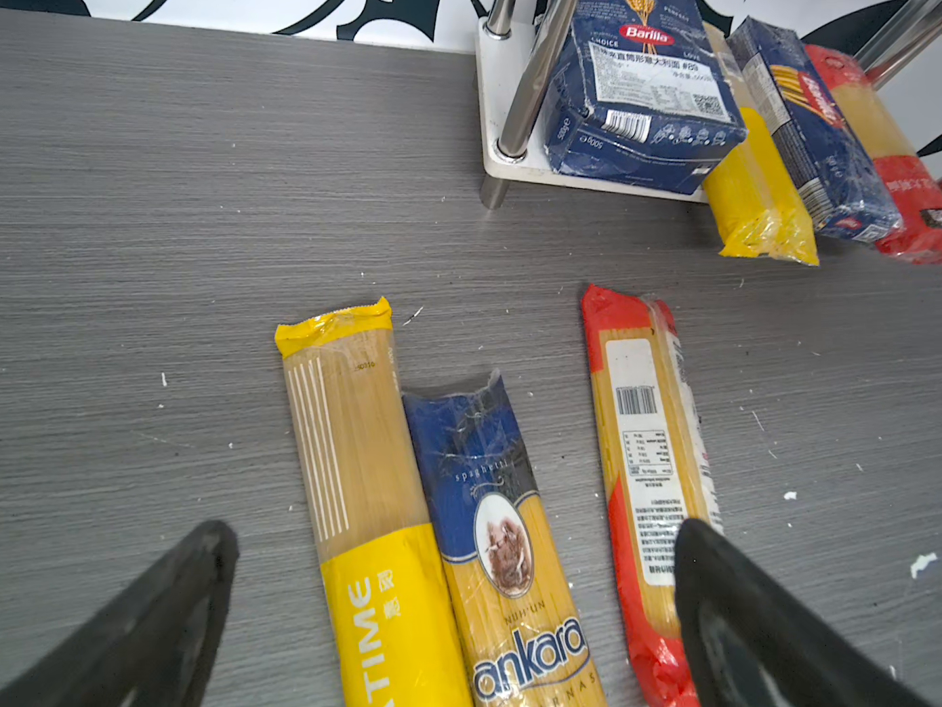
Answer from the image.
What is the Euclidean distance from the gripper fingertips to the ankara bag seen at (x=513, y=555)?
about 22.8 cm
